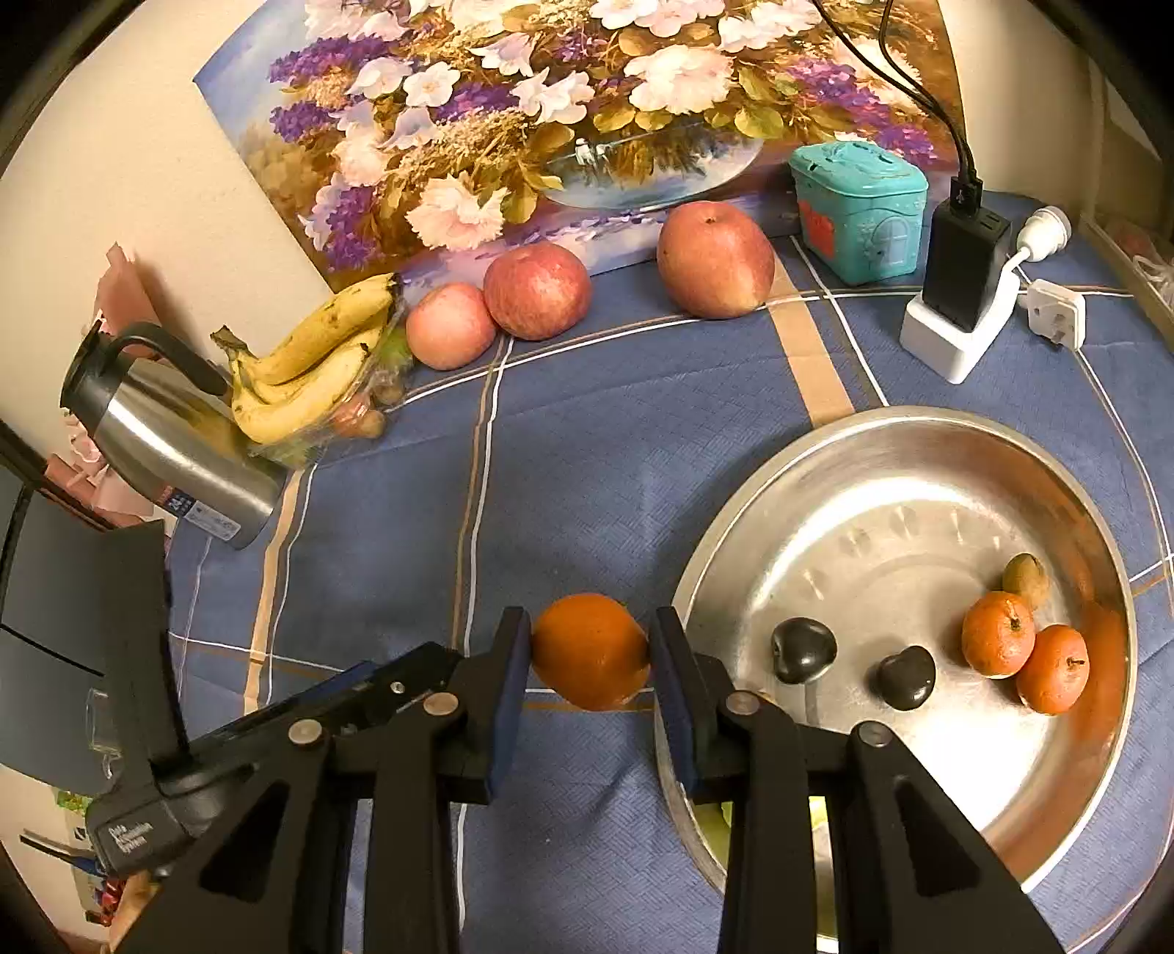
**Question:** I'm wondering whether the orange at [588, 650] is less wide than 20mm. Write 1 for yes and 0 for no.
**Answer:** 0

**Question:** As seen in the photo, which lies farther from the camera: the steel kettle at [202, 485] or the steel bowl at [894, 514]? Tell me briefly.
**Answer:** the steel kettle

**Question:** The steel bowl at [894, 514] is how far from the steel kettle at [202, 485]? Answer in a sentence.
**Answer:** It comes to 512mm.

